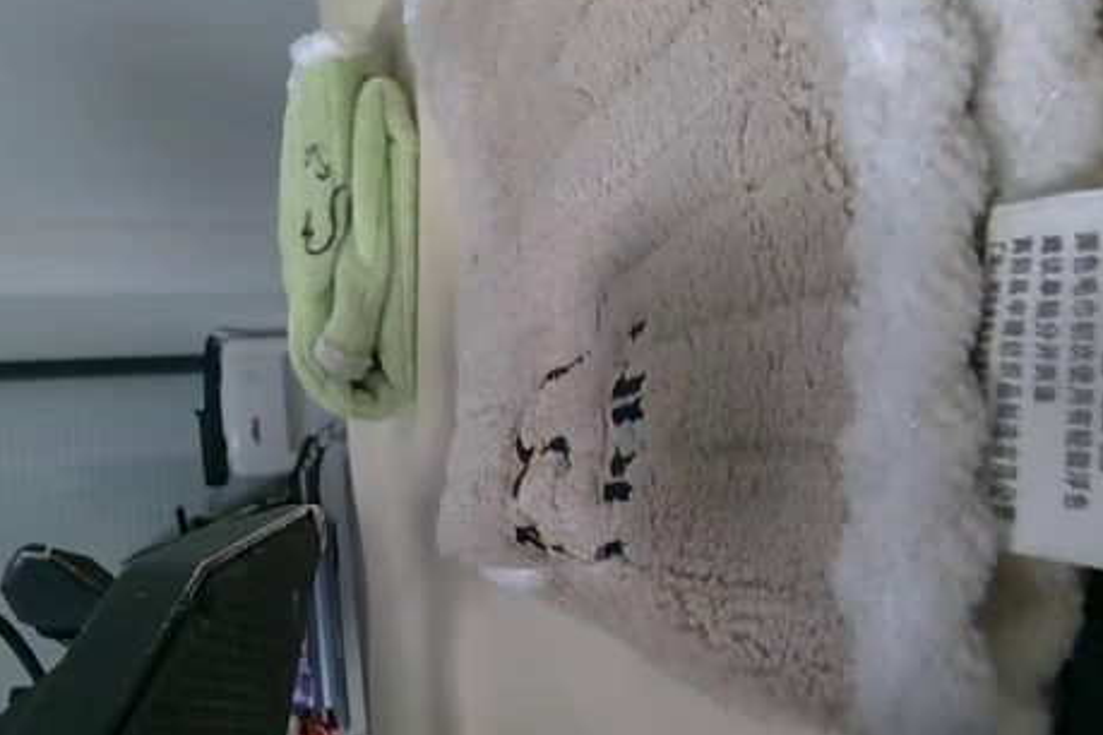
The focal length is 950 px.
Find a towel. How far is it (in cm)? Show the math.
Location: (347, 226)
Edges: (348, 44), (348, 416)
Apparent size = 416 − 44 = 372 px
Actual size ≈ 16.0 cm
Depth = focal length × actual size / apparent size = 950 × 16.0 / 372 = 40.9 cm
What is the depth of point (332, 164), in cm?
39.9
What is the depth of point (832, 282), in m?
0.08
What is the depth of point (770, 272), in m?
0.09
